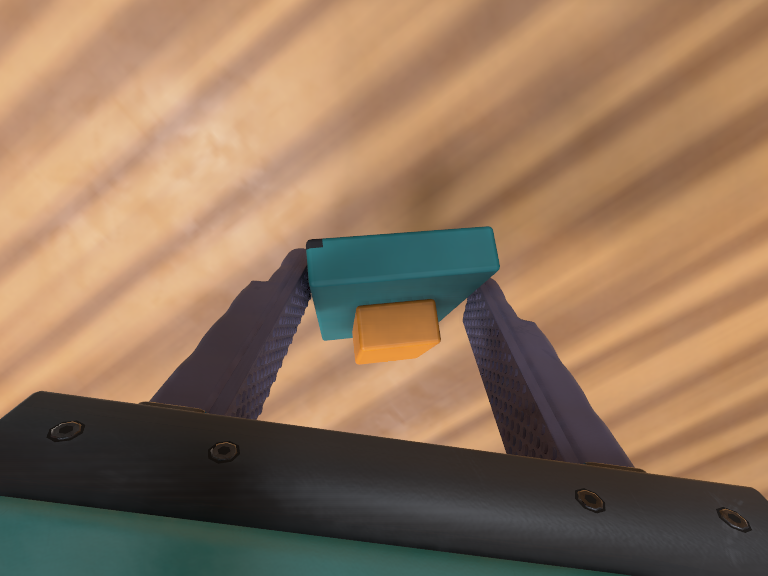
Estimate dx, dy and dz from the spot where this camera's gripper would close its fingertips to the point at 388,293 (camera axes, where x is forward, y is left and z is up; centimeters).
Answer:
(-3.2, 0.1, -0.3)

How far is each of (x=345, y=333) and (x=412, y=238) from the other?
0.111m

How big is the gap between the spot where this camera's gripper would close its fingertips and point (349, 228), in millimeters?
104

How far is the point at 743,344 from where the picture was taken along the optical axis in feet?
1.080

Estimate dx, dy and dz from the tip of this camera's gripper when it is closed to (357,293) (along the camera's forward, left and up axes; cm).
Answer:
(-3.7, 1.3, -0.3)

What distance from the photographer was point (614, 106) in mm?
270

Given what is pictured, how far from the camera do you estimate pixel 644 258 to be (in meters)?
0.306

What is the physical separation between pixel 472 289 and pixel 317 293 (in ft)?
0.217

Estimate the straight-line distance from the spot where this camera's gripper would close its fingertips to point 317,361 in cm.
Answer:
15.3

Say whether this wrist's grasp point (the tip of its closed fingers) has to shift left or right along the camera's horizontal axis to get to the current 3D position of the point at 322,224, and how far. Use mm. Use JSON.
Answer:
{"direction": "left", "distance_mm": 45}

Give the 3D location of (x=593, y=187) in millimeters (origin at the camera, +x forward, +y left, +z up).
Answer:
(288, -136, 65)

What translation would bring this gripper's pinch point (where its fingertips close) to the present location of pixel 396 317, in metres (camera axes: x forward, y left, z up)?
(-0.019, -0.002, -0.013)

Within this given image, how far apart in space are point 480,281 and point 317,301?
6.5 centimetres

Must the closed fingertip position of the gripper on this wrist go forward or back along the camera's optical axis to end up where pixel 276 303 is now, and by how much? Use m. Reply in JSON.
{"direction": "back", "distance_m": 0.063}

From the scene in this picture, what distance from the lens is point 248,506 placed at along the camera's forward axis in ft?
0.199

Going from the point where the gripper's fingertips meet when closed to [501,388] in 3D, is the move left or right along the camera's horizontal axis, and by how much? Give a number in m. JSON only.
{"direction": "right", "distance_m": 0.035}

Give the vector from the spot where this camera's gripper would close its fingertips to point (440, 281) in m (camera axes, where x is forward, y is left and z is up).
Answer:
(-0.040, -0.018, 0.002)

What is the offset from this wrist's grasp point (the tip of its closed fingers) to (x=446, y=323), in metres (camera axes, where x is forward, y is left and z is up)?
(0.118, -0.043, -0.027)

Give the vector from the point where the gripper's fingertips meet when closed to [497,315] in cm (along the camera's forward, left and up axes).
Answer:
(-4.4, -3.9, -1.1)

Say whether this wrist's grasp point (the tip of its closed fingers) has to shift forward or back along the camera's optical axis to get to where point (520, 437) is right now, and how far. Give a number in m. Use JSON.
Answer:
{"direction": "back", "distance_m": 0.086}
